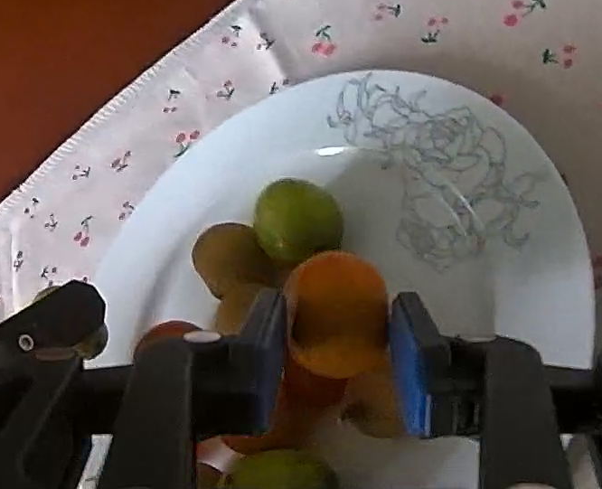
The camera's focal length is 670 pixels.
Query: Given point <342, 327> and the kiwi near <233, 259>, return the one closer to the camera. Format: JSON
Result: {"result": "point <342, 327>"}
Query: Less than 16 cm from the camera: is that where point <362, 205> is? Format: JSON
Result: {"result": false}
Query: How much is the distance from the orange near <336, 311> to the kiwi near <233, 259>? I need it in cm. Format: JSON
Result: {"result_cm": 10.1}
Query: Judging by depth only, is the green fruit near <297, 216> nearer to the viewer than the plate near <512, 292>? Format: JSON
Result: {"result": false}
